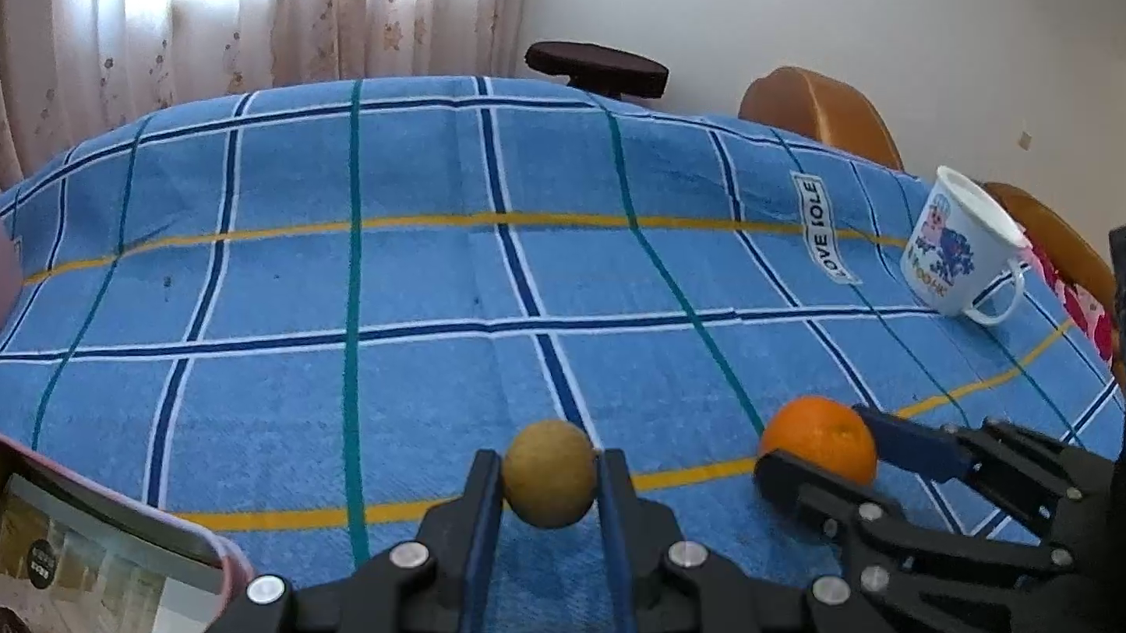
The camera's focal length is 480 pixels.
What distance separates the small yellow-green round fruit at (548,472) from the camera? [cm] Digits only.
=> 10.8
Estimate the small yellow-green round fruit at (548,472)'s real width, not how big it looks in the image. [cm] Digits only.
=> 2.3
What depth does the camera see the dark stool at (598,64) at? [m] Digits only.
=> 1.632
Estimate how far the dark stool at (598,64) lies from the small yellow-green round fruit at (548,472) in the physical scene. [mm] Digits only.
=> 1909
